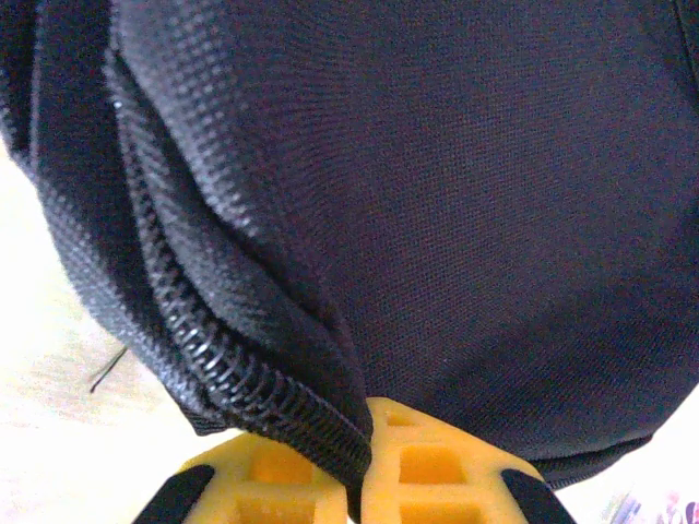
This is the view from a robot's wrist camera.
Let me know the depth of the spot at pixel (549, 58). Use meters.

0.167 metres

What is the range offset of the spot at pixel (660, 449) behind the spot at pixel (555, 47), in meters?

0.306 metres

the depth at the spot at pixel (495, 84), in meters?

0.149 metres

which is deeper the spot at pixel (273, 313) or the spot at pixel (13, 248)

the spot at pixel (13, 248)

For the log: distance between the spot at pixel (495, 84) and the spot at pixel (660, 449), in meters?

0.517 metres

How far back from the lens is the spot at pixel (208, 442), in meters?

0.138 metres

